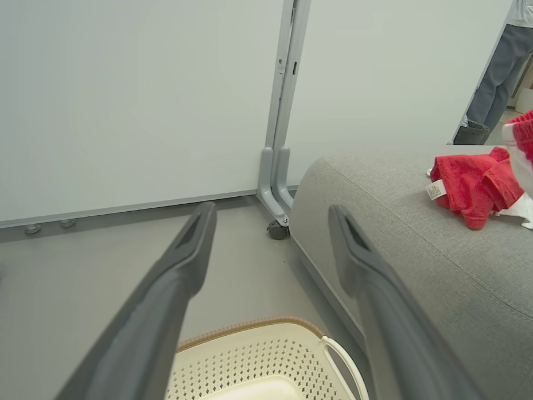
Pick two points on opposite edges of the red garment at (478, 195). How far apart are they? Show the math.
Actual size ≈ 10.4 cm
Edge pixels: (470, 155), (485, 224)
Size in the image = √((485 − 470)² + (224 − 155)²) = 71 px
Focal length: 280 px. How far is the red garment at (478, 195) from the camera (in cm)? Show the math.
Depth = focal length × actual size ÷ size in the image = 280 × 10.4 ÷ 71 = 41.0 cm
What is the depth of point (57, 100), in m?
0.606
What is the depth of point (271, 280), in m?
0.744
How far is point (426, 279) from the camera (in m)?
0.399
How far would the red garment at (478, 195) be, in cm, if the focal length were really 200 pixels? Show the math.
Depth = focal length × actual size ÷ size in the image = 200 × 10.4 ÷ 71 = 29.3 cm
